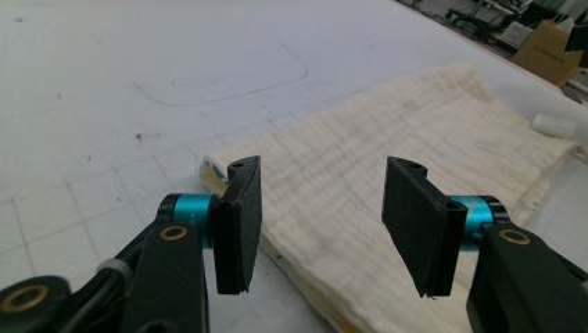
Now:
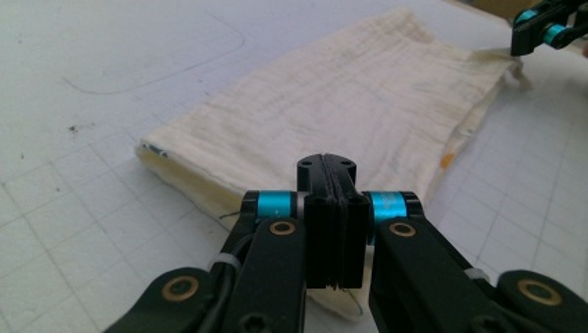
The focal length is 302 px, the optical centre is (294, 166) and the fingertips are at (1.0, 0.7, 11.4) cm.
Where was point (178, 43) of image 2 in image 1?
[244, 65]
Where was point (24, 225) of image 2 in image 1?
[83, 233]
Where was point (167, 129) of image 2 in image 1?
[232, 152]
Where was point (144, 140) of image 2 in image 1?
[209, 159]
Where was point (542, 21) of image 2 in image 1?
out of view
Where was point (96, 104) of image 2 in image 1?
[163, 115]
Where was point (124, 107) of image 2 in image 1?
[188, 122]
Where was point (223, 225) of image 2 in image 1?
[280, 266]
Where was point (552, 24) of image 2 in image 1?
out of view
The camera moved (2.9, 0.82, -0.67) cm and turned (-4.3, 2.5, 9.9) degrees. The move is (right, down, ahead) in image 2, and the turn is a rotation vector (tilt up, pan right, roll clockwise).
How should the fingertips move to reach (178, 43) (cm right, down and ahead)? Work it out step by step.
Match in image 1: (244, 65)
Lens distortion: small
Without the rotation = (244, 65) rotated by (4.3, -2.5, -9.9) degrees = (210, 50)
Shift in x = 210 - 178 = 32 px
Pixels from centre = 210 - 294 = -84 px
Depth = (focal length * move right - pixels from centre * move ahead) / shift = (302 * 2.9 - (-84) * (-0.67)) / 32 = (875.8 - 56.28) / 32 = 819.52 / 32 = 25.6 cm
Right of the camera = (x - centre x) * depth / focal length = (178 - 294) * 25.6 / 302 = -9.8 cm
Down from the camera = (y - centre y) * depth / focal length = (43 - 166) * 25.6 / 302 = -10.4 cm
From the fingertips = (right, down, depth) - fingertips = (-9.8, -10.4, 25.6) - (1.0, 0.7, 11.4) = (-10.8, -11.1, 14.2) cm
Would closing now pinch that exact spot? no
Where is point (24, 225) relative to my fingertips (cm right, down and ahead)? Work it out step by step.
Match in image 1: (83, 233)
Lens distortion: small
Without the rotation = (83, 233) rotated by (4.3, -2.5, -9.9) degrees = (80, 248)
Shift in x = 80 - 24 = 56 px
Pixels from centre = 80 - 294 = -214 px
Depth = (focal length * move right - pixels from centre * move ahead) / shift = (302 * 2.9 - (-214) * (-0.67)) / 56 = (875.8 - 143.38) / 56 = 732.42 / 56 = 13.1 cm
Right of the camera = (x - centre x) * depth / focal length = (24 - 294) * 13.1 / 302 = -11.7 cm
Down from the camera = (y - centre y) * depth / focal length = (225 - 166) * 13.1 / 302 = 2.6 cm
From the fingertips = (right, down, depth) - fingertips = (-11.7, 2.6, 13.1) - (1.0, 0.7, 11.4) = (-12.7, 1.9, 1.7) cm
Would closing now pinch that exact spot? no
